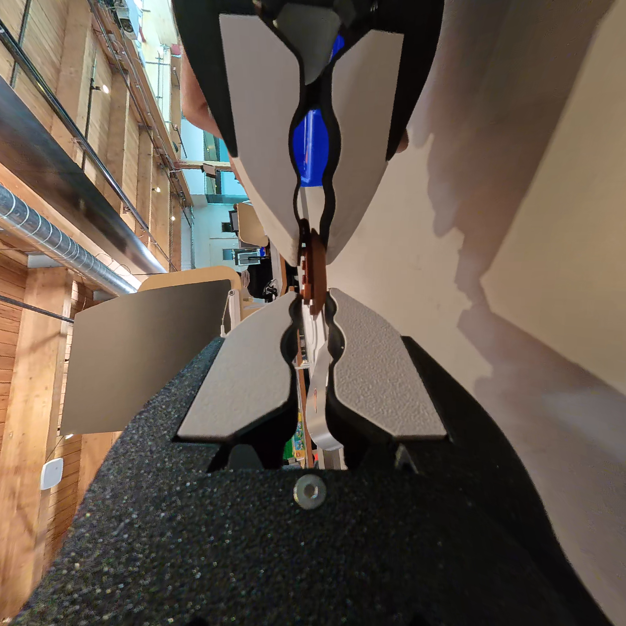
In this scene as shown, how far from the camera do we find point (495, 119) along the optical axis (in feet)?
0.404

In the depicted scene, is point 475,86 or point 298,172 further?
point 475,86

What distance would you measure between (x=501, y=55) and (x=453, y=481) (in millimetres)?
172

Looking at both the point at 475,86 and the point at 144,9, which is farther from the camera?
the point at 144,9

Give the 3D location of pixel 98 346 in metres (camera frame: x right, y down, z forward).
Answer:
(-0.485, 0.075, 0.593)

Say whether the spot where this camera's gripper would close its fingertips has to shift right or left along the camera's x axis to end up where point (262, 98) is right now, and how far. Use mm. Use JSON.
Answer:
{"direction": "left", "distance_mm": 18}

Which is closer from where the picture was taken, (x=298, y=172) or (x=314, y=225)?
(x=298, y=172)

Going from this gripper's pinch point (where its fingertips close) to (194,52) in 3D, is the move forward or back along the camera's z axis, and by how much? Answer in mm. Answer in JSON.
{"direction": "back", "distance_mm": 57}

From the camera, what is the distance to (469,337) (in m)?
0.146

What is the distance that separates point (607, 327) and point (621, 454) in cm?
4.2

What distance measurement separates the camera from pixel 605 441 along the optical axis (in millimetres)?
91

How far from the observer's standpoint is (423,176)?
176 mm

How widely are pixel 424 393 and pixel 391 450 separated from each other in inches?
0.80

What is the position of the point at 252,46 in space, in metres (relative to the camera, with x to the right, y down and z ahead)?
(-0.021, -0.091, 0.089)

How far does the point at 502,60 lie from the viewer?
4.64 inches

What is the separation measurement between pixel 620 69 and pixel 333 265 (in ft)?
1.021

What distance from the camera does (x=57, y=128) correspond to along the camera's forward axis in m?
3.404

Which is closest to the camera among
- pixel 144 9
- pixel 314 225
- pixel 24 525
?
pixel 314 225

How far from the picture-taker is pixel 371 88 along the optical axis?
0.101m

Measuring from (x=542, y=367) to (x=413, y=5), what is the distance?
0.474 ft

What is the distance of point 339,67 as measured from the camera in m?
0.096

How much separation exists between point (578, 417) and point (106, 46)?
777.7 centimetres

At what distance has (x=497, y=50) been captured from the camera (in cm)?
12.0

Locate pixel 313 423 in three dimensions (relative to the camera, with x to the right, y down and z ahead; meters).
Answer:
(0.000, 0.134, 0.320)

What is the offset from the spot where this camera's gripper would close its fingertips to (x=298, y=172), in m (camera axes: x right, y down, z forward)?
(-0.005, -0.049, -0.034)

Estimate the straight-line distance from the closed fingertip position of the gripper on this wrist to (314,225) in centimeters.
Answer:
36.8

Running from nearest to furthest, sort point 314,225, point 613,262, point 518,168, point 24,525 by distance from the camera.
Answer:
point 613,262
point 518,168
point 314,225
point 24,525
